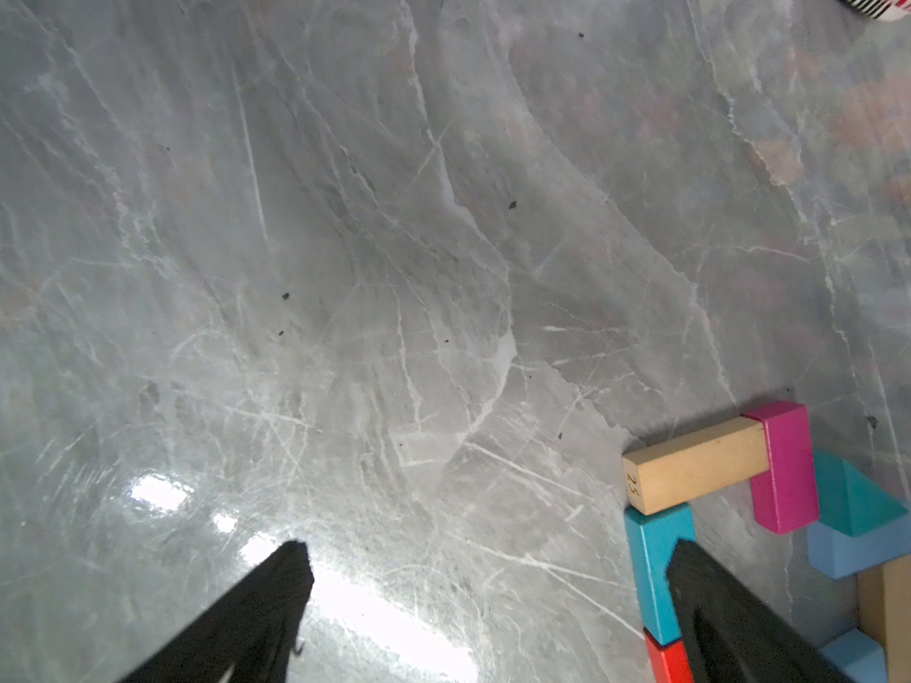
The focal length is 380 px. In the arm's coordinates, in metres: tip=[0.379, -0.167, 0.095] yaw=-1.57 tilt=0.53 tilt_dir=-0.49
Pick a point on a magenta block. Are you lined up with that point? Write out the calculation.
Magenta block: at (785, 487)
Spot straight below the gripper: (451, 460)
Gap right in the image ≈ 0.174 m
Gap up in the image ≈ -0.022 m
Image right, in the arm's axes = (cos(yaw), sin(yaw)) = (cos(-1.57), sin(-1.57)) = (0.001, -1.000)
Image up, in the arm's axes = (-sin(yaw), cos(yaw)) = (1.000, 0.001)
Move = gap right × image right + gap up × image up = 0.174 × (0.001, -1.000) + (-0.022) × (1.000, 0.001) = (-0.022, -0.174) m
New position = tip + move = (0.379, -0.167) + (-0.022, -0.174) = (0.357, -0.341) m
Distance to move = √((-0.022)² + (-0.174)²) = 0.175 m
Lined up (within 0.02 m)? 0.175 ≥ 0.02, so no
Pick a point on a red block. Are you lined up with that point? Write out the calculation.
Red block: at (668, 658)
Spot straight below the gripper: (451, 460)
Gap right in the image ≈ 0.107 m
Gap up in the image ≈ -0.098 m
Image right, in the arm's axes = (cos(yaw), sin(yaw)) = (cos(-1.57), sin(-1.57)) = (0.001, -1.000)
Image up, in the arm's axes = (-sin(yaw), cos(yaw)) = (1.000, 0.001)
Move = gap right × image right + gap up × image up = 0.107 × (0.001, -1.000) + (-0.098) × (1.000, 0.001) = (-0.098, -0.107) m
New position = tip + move = (0.379, -0.167) + (-0.098, -0.107) = (0.281, -0.274) m
Distance to move = √((-0.098)² + (-0.107)²) = 0.145 m
Lined up (within 0.02 m)? 0.145 ≥ 0.02, so no
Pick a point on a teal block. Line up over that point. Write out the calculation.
Teal block: at (857, 506)
Spot straight below the gripper: (451, 460)
Gap right in the image ≈ 0.203 m
Gap up in the image ≈ -0.028 m
Image right, in the arm's axes = (cos(yaw), sin(yaw)) = (cos(-1.57), sin(-1.57)) = (0.001, -1.000)
Image up, in the arm's axes = (-sin(yaw), cos(yaw)) = (1.000, 0.001)
Move = gap right × image right + gap up × image up = 0.203 × (0.001, -1.000) + (-0.028) × (1.000, 0.001) = (-0.028, -0.203) m
New position = tip + move = (0.379, -0.167) + (-0.028, -0.203) = (0.351, -0.370) m
Distance to move = √((-0.028)² + (-0.203)²) = 0.205 m
Lined up already (within 0.02 m)? 0.205 ≥ 0.02, so no
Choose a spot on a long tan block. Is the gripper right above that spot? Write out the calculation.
Long tan block: at (717, 456)
Spot straight below the gripper: (451, 460)
Gap right in the image ≈ 0.131 m
Gap up in the image ≈ -0.004 m
Image right, in the arm's axes = (cos(yaw), sin(yaw)) = (cos(-1.57), sin(-1.57)) = (0.001, -1.000)
Image up, in the arm's axes = (-sin(yaw), cos(yaw)) = (1.000, 0.001)
Move = gap right × image right + gap up × image up = 0.131 × (0.001, -1.000) + (-0.004) × (1.000, 0.001) = (-0.004, -0.131) m
New position = tip + move = (0.379, -0.167) + (-0.004, -0.131) = (0.375, -0.298) m
Distance to move = √((-0.004)² + (-0.131)²) = 0.131 m
Lined up (within 0.02 m)? 0.131 ≥ 0.02, so no
